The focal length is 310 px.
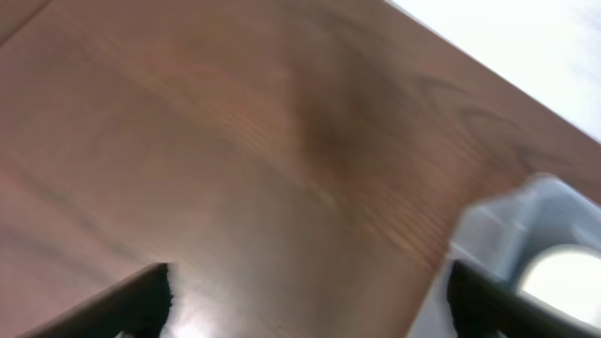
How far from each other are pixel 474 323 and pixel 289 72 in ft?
1.424

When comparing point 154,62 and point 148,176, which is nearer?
point 148,176

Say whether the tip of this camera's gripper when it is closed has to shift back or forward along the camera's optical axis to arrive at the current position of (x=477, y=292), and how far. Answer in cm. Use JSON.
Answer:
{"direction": "back", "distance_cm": 1.9}

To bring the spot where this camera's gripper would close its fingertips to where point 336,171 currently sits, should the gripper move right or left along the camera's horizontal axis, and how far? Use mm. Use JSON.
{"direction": "right", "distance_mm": 51}

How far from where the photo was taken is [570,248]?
15.73 inches

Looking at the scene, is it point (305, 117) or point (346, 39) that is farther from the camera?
point (346, 39)

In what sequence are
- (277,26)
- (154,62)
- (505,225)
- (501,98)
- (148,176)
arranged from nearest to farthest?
(505,225), (148,176), (154,62), (277,26), (501,98)

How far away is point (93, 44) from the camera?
42.8 cm

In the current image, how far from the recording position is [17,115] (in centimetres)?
39.4

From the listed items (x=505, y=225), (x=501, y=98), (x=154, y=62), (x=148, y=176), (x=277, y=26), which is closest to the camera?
(x=505, y=225)

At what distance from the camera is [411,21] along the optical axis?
0.519 meters

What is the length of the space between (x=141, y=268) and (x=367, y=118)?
37.5 cm

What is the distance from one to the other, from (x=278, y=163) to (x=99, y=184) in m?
0.235

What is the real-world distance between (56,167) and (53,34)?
193 millimetres

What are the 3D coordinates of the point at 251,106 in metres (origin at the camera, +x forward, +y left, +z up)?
(0.445, 0.075, 0.092)

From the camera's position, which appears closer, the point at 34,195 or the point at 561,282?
the point at 34,195

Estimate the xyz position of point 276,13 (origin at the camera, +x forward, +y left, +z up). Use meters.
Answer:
(0.483, 0.041, 0.249)

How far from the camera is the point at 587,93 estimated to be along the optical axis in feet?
1.687

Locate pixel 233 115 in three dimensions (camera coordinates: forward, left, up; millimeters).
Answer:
(438, 99, 79)

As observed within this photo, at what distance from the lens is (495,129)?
50.0 cm

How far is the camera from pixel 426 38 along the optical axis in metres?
0.516

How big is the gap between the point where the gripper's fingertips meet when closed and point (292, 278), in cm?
32.9

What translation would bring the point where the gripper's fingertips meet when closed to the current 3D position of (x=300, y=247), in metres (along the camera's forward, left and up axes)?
(0.319, 0.001, -0.072)

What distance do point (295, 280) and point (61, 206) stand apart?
0.313m

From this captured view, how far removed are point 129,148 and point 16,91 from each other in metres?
0.165

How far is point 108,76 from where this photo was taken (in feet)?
1.386

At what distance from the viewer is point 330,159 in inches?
17.57
